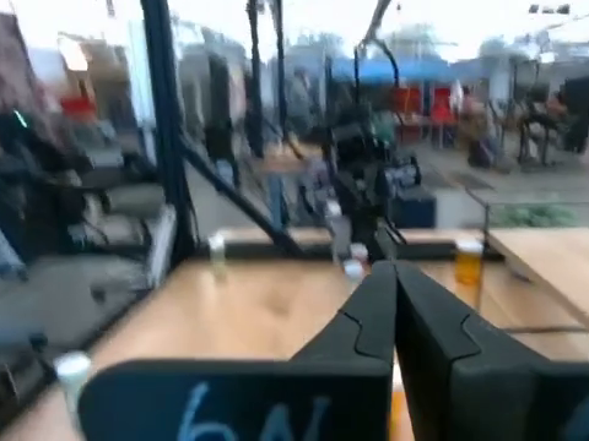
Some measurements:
Measured against the claw, the bottle seen at (73, 365) lies left.
Seen from the hand camera, aiming at the bottle seen at (73, 365) calls for a shift down.
Ignoring sideways offset, the bottle seen at (73, 365) is ahead of the fingertips along the gripper's pointing direction by 8.0 inches.
